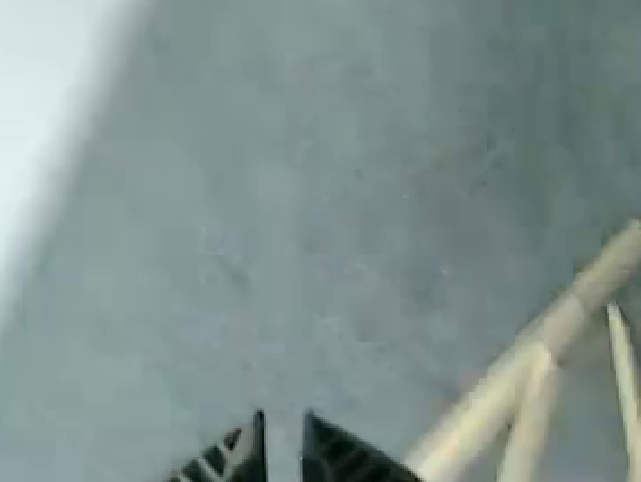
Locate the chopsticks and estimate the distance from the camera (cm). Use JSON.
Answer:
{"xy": [543, 396], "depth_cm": 28.6}

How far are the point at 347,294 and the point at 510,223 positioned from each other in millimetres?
65

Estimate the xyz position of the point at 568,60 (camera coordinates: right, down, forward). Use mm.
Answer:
(86, -62, 290)

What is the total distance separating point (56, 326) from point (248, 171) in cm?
10.9

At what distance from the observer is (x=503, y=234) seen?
0.291 meters

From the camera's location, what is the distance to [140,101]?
13.54 inches

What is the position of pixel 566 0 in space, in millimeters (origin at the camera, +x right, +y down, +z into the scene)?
(86, -83, 292)

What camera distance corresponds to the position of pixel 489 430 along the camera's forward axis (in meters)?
0.290

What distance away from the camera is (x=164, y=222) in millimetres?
336

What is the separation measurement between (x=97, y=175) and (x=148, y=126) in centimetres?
3.1

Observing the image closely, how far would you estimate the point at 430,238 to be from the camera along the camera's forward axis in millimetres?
299

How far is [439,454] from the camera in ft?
0.966

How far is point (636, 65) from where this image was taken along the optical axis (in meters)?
0.283

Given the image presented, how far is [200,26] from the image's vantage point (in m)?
0.338

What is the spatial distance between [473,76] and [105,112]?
154mm
